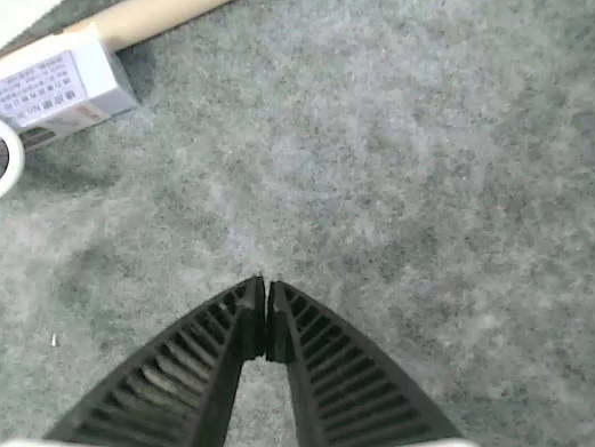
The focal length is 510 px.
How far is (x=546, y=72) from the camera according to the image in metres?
0.135

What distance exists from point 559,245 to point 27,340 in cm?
14.4

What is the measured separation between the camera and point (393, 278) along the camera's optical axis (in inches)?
5.30

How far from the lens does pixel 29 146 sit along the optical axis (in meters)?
0.145

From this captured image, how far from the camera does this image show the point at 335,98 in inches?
5.53

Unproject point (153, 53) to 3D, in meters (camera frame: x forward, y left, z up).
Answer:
(0.148, 0.041, 0.049)

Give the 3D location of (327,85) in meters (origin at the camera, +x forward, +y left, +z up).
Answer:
(0.141, -0.008, 0.038)

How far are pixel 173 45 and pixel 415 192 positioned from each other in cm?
8.0

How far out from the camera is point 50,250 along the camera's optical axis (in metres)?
0.146

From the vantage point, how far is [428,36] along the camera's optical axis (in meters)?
0.139

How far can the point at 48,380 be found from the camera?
144 millimetres

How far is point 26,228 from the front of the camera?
148 millimetres

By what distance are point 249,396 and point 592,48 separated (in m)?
0.128

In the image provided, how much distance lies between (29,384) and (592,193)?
0.519ft

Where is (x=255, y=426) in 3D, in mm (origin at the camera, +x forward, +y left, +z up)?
(136, 11, -53)

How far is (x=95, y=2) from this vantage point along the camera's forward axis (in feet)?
0.495

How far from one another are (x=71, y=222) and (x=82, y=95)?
0.036 m

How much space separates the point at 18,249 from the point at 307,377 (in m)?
0.098
